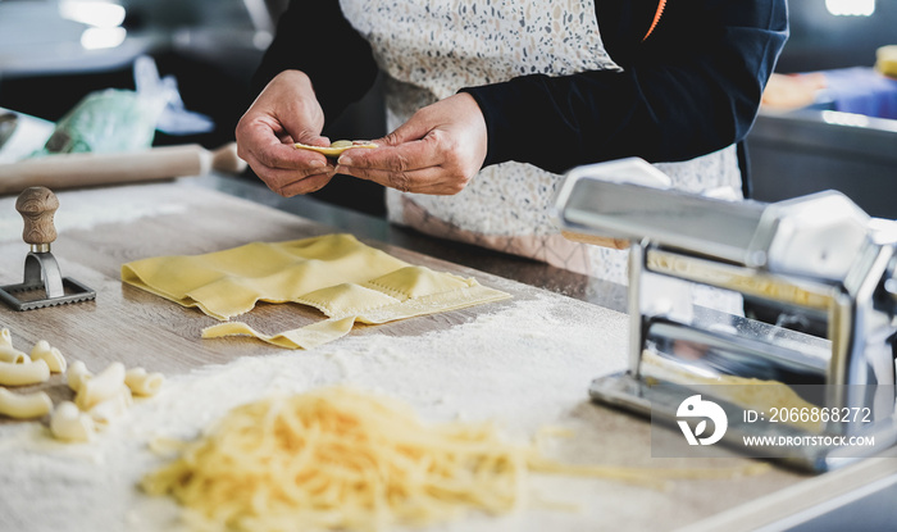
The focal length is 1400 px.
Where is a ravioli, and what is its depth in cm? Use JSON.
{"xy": [335, 146], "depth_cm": 131.8}
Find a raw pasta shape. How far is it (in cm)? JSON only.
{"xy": [306, 281], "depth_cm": 132.6}
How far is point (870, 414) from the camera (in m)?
1.007
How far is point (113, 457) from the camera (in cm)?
100.1
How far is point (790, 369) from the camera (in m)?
1.030
